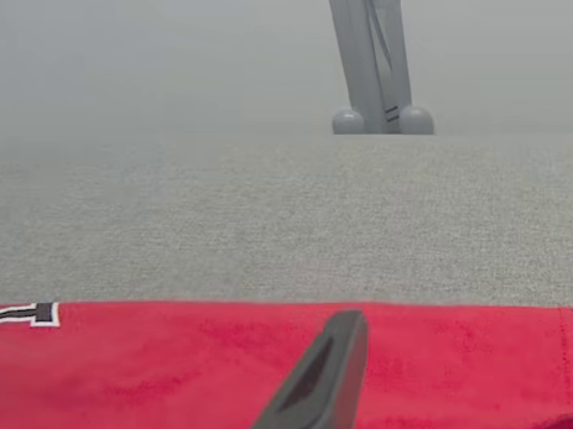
what depth is the garment at [60, 422] at

Approximately 9.0 inches.

Report the point-to-point distance between pixel [140, 382] and the garment at [60, 422].

Approximately 1.0 inches.

If I'm looking through this camera, how far away is pixel [499, 151]?

Approximately 14.2 inches.

Pixel [121, 409] — depth?

Approximately 9.0 inches.

Camera-to-pixel [140, 382] range?

Approximately 9.2 inches.

